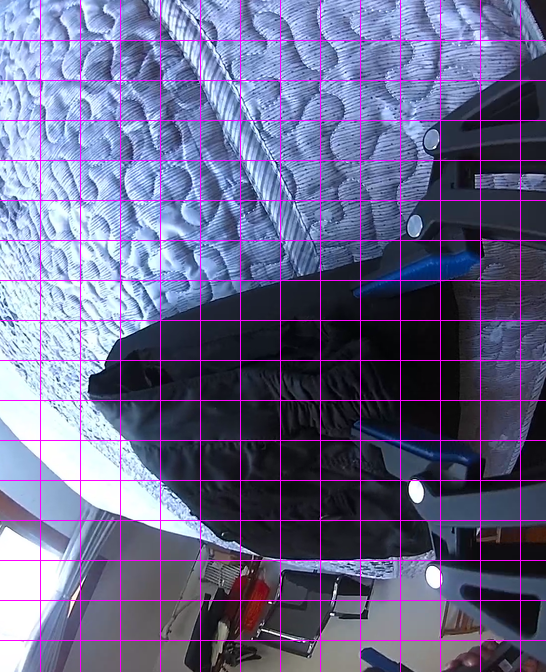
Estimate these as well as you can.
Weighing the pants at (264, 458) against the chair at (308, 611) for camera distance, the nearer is the pants.
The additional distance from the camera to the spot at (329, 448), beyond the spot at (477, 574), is 4 inches.
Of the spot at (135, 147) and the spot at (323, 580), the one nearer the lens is the spot at (135, 147).
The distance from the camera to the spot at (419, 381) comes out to 5 inches.
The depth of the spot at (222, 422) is 5 inches.
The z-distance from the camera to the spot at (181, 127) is 5 inches.
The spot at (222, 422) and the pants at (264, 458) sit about 1 inch from each other.
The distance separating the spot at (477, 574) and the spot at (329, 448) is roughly 4 inches.
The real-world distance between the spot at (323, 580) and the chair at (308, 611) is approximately 11 inches.
